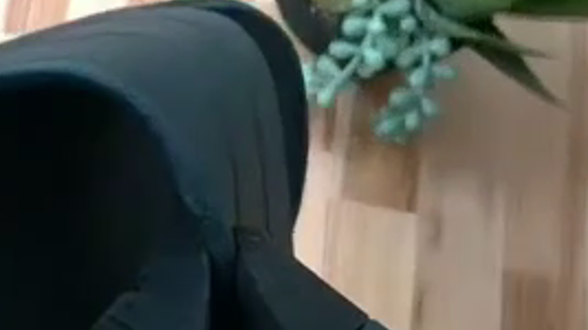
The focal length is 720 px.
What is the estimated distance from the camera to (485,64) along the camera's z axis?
384mm

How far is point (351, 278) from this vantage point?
34.0 cm

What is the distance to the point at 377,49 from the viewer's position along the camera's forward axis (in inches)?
11.57

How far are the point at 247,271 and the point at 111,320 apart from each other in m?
0.021

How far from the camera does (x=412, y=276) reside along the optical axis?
13.77 inches

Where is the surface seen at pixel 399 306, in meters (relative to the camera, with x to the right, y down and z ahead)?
(0.047, 0.065, 0.345)

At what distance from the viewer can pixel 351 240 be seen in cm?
34.3

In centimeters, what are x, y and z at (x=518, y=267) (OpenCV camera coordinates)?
(10.4, 4.8, 36.5)

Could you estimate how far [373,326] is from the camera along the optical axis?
2.94 inches

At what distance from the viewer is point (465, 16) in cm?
30.1

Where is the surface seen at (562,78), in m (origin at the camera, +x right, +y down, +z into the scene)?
(0.136, -0.045, 0.397)

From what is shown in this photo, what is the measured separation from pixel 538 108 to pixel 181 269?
0.334 meters

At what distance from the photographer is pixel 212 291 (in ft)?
0.274

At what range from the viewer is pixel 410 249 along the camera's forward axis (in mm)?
352

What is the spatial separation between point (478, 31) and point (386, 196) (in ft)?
0.289
